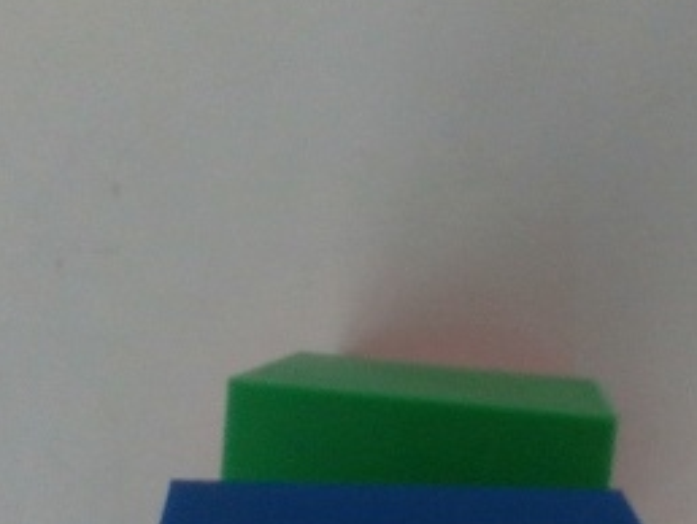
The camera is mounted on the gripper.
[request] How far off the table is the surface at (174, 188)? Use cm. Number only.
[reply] 0.0
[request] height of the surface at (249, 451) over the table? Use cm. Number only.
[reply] 6.9
